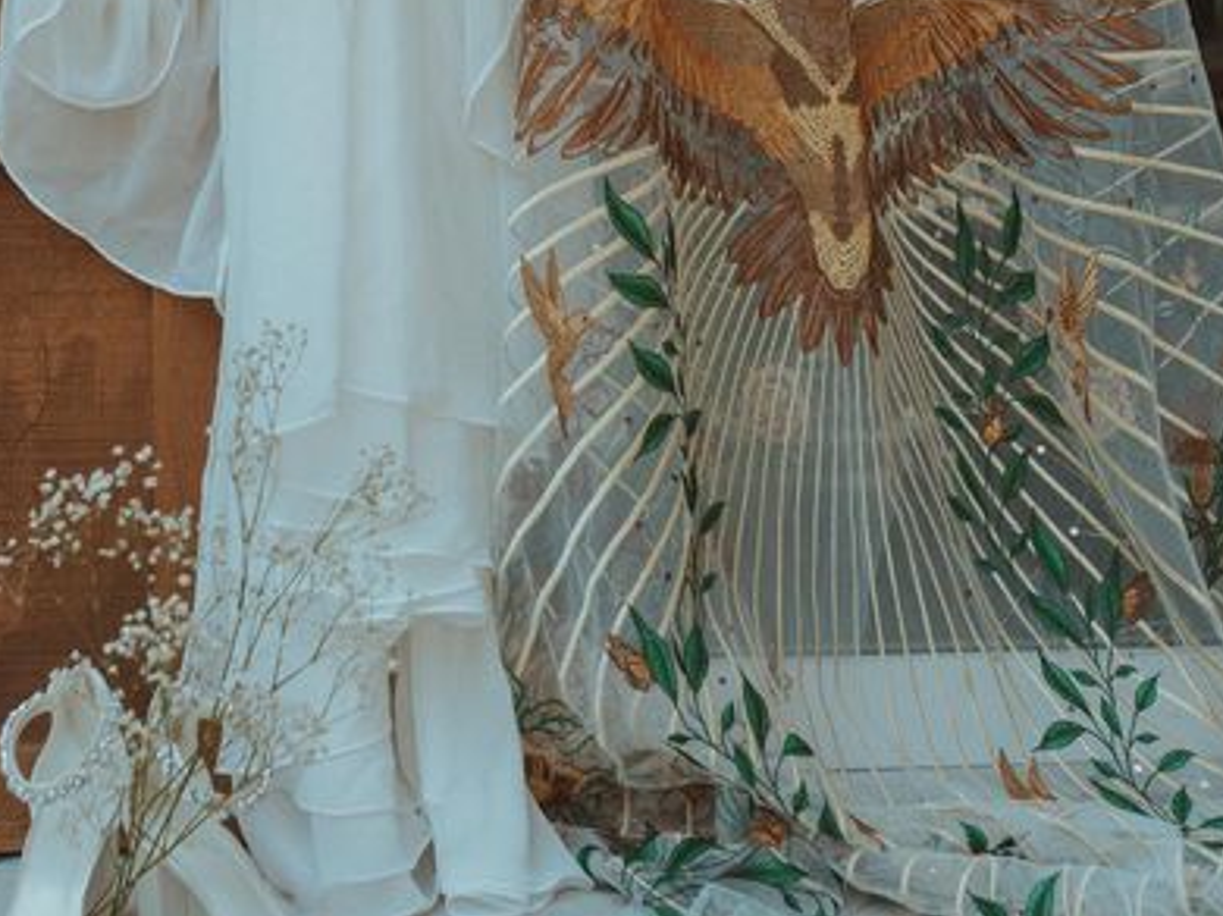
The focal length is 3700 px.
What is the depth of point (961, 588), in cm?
218.9
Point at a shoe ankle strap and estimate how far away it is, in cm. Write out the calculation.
Location: (89, 757)
Opposite edges: (26, 804), (101, 679)
Span in the image = √((101 − 26)² + (804 − 679)²) = 146 px
Physical span ≈ 8.1 cm
Depth = focal length × physical span / span in the image = 3700 × 8.1 / 146 = 205.3 cm
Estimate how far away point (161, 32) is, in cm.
220.9
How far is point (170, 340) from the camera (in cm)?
226.9
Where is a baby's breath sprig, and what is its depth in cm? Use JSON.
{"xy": [214, 625], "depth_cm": 214.9}
